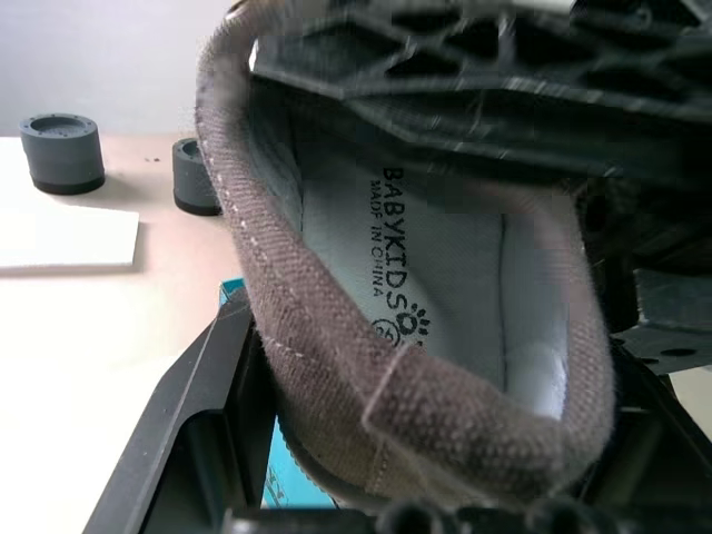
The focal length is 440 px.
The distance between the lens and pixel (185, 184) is 14 in.
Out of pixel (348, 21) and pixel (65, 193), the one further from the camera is pixel (65, 193).
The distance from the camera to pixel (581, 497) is 3 in.
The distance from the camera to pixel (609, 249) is 3 in.
